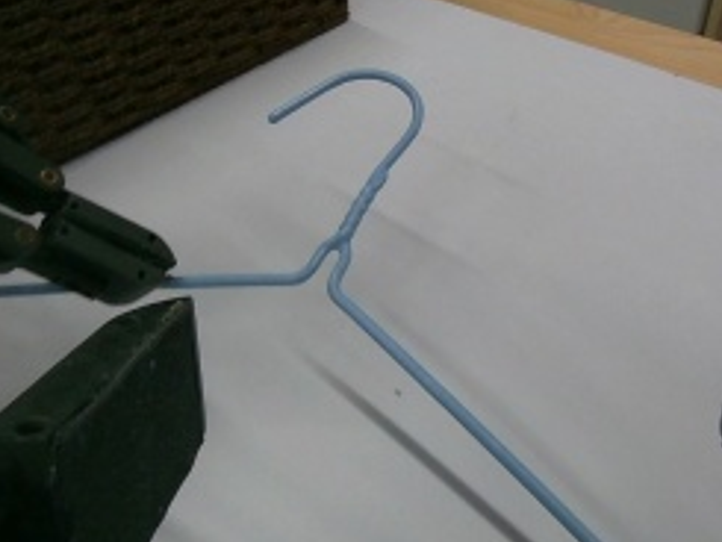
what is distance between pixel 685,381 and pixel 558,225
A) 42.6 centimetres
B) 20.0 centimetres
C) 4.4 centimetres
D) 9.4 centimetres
D
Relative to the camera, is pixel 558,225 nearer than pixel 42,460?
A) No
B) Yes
A
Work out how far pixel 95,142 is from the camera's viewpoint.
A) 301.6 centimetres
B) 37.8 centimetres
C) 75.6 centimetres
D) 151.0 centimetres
B
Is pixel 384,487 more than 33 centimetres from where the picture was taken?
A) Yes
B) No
B
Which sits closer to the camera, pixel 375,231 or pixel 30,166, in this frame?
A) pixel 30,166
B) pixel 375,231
A
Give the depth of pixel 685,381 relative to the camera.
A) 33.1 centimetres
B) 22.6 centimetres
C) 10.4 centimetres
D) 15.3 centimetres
B
